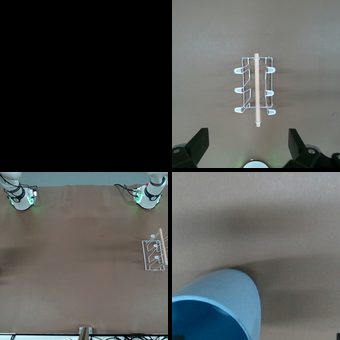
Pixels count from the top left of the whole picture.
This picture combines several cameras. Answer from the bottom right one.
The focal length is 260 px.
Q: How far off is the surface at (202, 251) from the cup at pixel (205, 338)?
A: My estimate is 83 mm.
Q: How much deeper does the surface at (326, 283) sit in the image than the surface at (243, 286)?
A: That's about 35 mm.
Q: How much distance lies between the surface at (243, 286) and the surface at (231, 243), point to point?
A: 57 mm
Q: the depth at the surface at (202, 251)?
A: Roughly 272 mm from the viewpoint.
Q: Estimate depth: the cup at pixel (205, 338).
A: 248 mm, roughly.
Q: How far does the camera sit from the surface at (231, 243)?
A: Estimated at 266 mm.
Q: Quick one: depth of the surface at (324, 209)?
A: About 246 mm.
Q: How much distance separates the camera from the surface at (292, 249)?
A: That's 259 mm.
